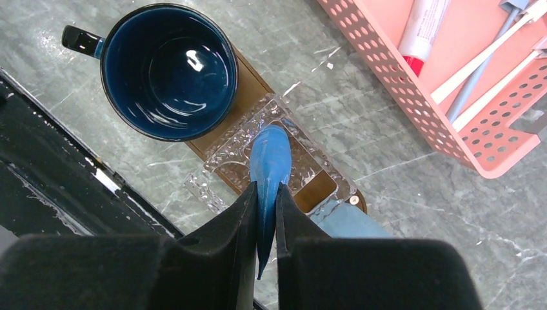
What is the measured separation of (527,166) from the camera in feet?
1.228

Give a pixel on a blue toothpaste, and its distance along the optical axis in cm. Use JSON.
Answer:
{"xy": [269, 158], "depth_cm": 15.7}

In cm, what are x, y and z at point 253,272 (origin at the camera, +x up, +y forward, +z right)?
(-5.1, 11.9, -1.1)

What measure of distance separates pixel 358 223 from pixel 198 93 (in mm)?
187

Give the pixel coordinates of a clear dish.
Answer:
(226, 155)

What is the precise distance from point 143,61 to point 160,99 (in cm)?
3.7

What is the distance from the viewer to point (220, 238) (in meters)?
0.077

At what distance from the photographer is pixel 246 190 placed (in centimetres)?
13.0

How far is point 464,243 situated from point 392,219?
0.402 feet

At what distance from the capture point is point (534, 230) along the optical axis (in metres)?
0.401

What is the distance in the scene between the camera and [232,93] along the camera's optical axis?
19.3cm

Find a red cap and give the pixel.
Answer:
[415, 64]

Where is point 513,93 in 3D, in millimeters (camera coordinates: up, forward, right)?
(69, 323, 273)

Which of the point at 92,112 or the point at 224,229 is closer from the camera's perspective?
the point at 224,229

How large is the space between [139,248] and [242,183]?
0.603 ft

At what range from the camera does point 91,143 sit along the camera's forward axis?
11.63 inches

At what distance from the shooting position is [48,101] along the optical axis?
0.920ft

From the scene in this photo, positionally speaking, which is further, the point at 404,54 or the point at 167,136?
the point at 404,54

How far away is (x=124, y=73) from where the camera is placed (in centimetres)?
20.1

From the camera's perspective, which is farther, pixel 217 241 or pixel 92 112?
pixel 92 112

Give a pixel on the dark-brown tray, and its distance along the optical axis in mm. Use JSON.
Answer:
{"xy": [248, 71], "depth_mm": 273}

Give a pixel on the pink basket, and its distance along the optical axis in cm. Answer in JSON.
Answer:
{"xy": [413, 97], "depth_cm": 27.4}
